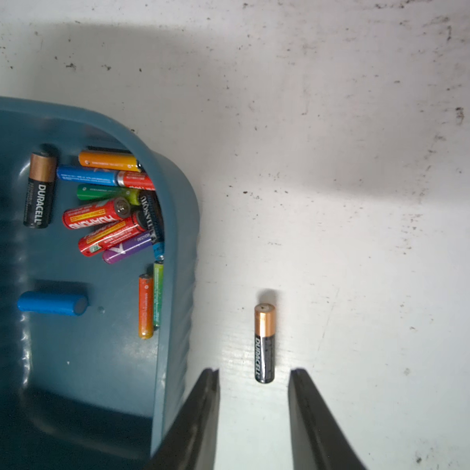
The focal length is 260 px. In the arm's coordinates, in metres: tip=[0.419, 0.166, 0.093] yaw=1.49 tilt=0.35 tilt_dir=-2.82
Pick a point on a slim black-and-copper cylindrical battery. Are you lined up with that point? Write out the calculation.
Slim black-and-copper cylindrical battery: pixel (263, 310)
Going straight down, the gripper lands at: (265, 296)
Error right in the image ≈ 0.000 m
Error up in the image ≈ -0.005 m
Image right, in the arm's axes = (cos(yaw), sin(yaw)) = (cos(1.49), sin(1.49)) = (0.081, 0.997)
Image up, in the arm's axes = (-sin(yaw), cos(yaw)) = (-0.997, 0.081)
Move = error right × image right + error up × image up = 0.000 × (0.081, 0.997) + (-0.005) × (-0.997, 0.081) = (0.005, 0.000) m
New position = tip + move = (0.419, 0.166) + (0.005, 0.000) = (0.424, 0.166) m
Distance to move = √(0.005² + 0.000²) = 0.005 m
Lined up (within 0.02 m)? 0.005 < 0.02, so yes
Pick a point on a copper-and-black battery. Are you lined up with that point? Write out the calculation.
Copper-and-black battery: pixel (39, 201)
Going straight down, the gripper lands at: (265, 296)
Error right in the image ≈ -0.155 m
Error up in the image ≈ 0.059 m
Image right, in the arm's axes = (cos(yaw), sin(yaw)) = (cos(1.49), sin(1.49)) = (0.081, 0.997)
Image up, in the arm's axes = (-sin(yaw), cos(yaw)) = (-0.997, 0.081)
Move = error right × image right + error up × image up = -0.155 × (0.081, 0.997) + 0.059 × (-0.997, 0.081) = (-0.071, -0.150) m
New position = tip + move = (0.419, 0.166) + (-0.071, -0.150) = (0.348, 0.016) m
Distance to move = √((-0.071)² + (-0.150)²) = 0.166 m
Lined up (within 0.02 m)? 0.166 ≥ 0.02, so no
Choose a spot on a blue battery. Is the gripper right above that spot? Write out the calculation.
Blue battery: pixel (62, 304)
Going straight down, the gripper lands at: (265, 296)
Error right in the image ≈ -0.143 m
Error up in the image ≈ -0.009 m
Image right, in the arm's axes = (cos(yaw), sin(yaw)) = (cos(1.49), sin(1.49)) = (0.081, 0.997)
Image up, in the arm's axes = (-sin(yaw), cos(yaw)) = (-0.997, 0.081)
Move = error right × image right + error up × image up = -0.143 × (0.081, 0.997) + (-0.009) × (-0.997, 0.081) = (-0.003, -0.143) m
New position = tip + move = (0.419, 0.166) + (-0.003, -0.143) = (0.416, 0.023) m
Distance to move = √((-0.003)² + (-0.143)²) = 0.143 m
Lined up (within 0.02 m)? 0.143 ≥ 0.02, so no
